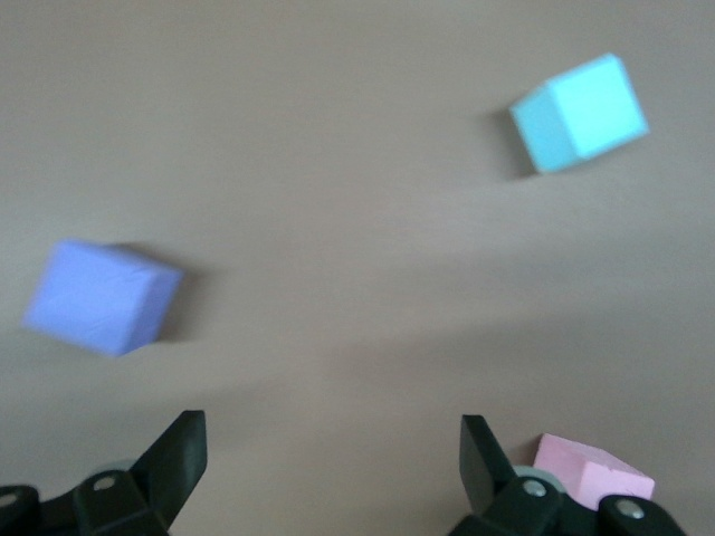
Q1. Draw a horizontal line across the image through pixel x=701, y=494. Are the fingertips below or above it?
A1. The fingertips appear above pixel x=701, y=494 in the image.

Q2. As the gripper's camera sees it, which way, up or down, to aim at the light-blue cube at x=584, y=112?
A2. To face the light-blue cube at x=584, y=112 head-on, the arm should shift in its camera frame up.

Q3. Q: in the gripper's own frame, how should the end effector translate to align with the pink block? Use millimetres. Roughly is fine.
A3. You point straight at the pink block after moving 183 millimetres right and 103 millimetres down.

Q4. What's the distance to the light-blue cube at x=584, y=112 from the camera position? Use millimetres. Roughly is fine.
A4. In this image, the depth of the light-blue cube at x=584, y=112 is roughly 304 millimetres.

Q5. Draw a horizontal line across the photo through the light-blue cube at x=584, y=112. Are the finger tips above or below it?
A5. In the photo, the finger tips are below the light-blue cube at x=584, y=112.

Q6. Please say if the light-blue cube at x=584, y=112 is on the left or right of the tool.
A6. To reach the light-blue cube at x=584, y=112, the hand has to go right.

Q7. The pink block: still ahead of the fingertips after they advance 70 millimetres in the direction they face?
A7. yes

